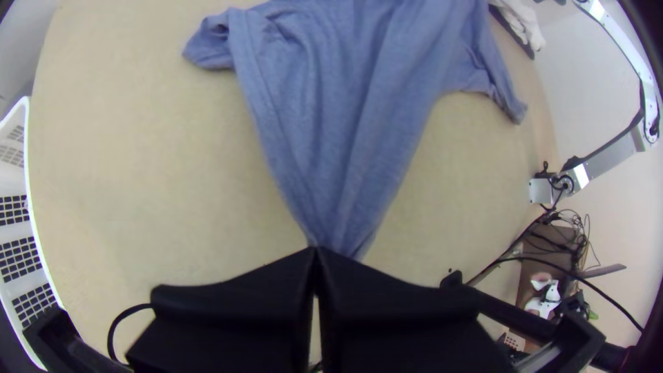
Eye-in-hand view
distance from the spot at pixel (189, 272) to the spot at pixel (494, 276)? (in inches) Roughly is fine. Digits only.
20

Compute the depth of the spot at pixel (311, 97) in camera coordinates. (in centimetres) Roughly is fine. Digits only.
24

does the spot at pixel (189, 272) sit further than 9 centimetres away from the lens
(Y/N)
Y.

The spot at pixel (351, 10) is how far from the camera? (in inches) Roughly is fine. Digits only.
10

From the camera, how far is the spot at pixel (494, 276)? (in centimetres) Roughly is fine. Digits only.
34

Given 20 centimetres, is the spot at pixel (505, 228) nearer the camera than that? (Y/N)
N.

